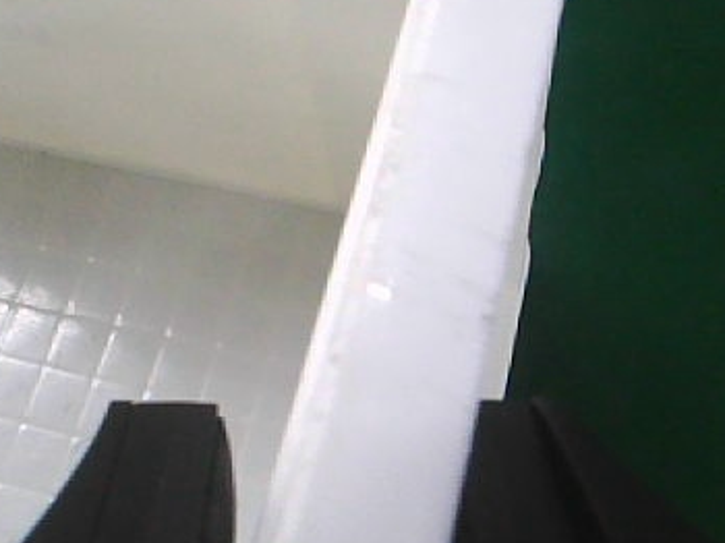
For the log: distance between point (x=230, y=390) and point (x=177, y=77)? Use m. Tell me briefly.
approx 0.102 m
Would you say point (x=230, y=390) lies more than 0.18 m from where the camera is? (Y/N)
Y
Say the depth of point (x=114, y=154). Use m. Tell me briefly.
Roughly 0.342 m.
Tell me how far into the scene point (x=114, y=146) sits, measured from the camera. Use m. Tell me briefly.
0.337 m.
Depth estimate for point (x=50, y=299), please. Use m. Tell me briefly.
It's 0.345 m away.
does point (x=404, y=299) exceed 0.21 m in distance from the camera
(Y/N)
N
Is it point (x=135, y=442) or point (x=177, y=77) that's closer to the camera? Tell me briefly.
point (x=135, y=442)
